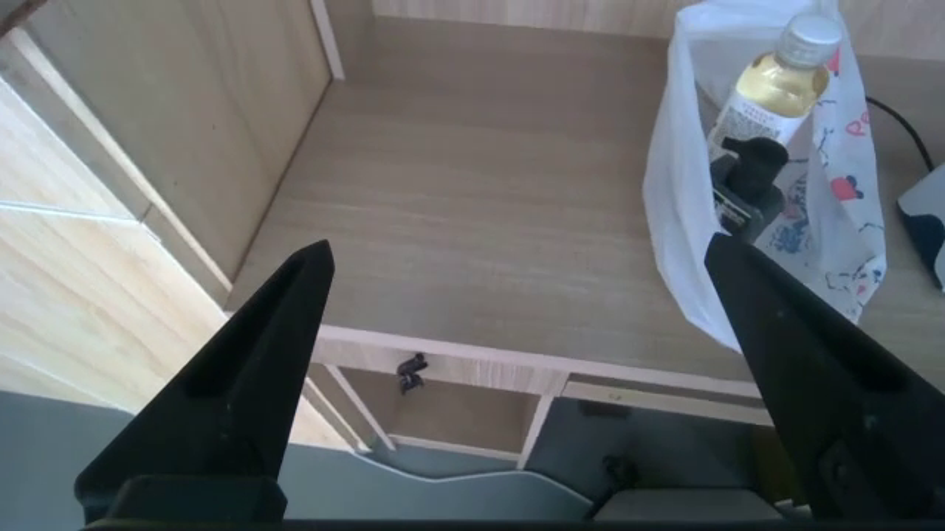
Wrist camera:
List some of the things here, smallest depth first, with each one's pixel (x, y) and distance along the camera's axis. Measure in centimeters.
- clear bottle: [772, 96], 39.0 cm
- white plastic bag: [829, 235], 42.8 cm

